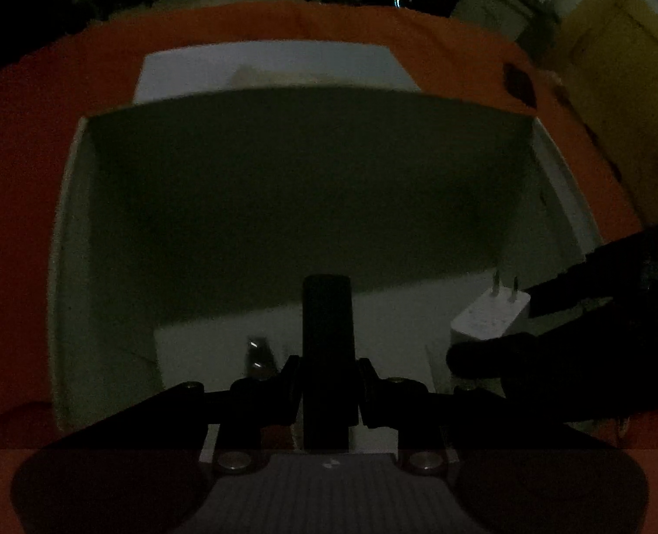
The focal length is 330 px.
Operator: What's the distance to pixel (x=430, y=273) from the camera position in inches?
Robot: 9.9
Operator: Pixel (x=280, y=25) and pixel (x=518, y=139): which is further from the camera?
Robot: pixel (x=280, y=25)
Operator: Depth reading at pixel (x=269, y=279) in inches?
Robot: 8.8
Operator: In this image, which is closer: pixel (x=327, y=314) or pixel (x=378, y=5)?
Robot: pixel (x=327, y=314)
